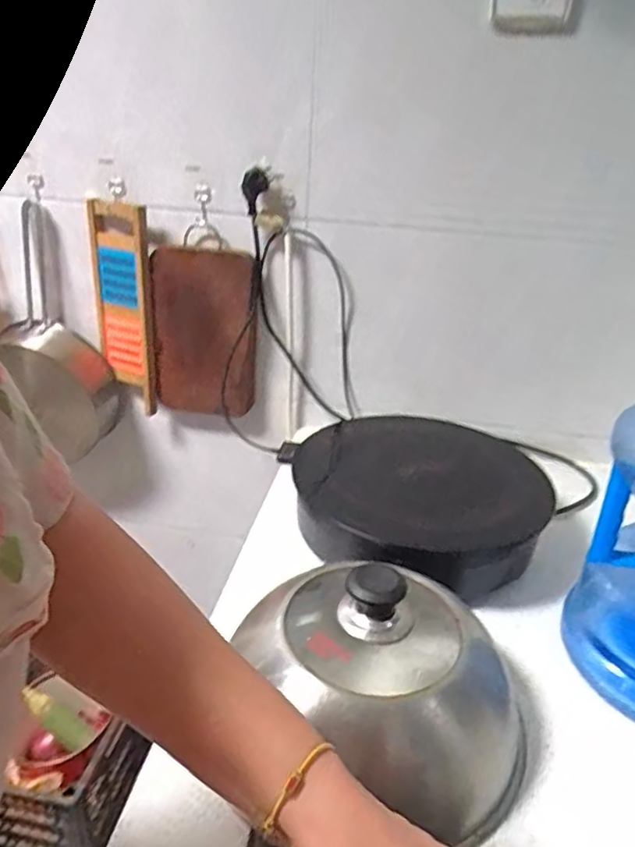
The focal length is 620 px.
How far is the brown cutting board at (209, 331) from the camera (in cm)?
102.3
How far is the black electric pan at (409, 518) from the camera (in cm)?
80.6
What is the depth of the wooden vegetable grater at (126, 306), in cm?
102.5
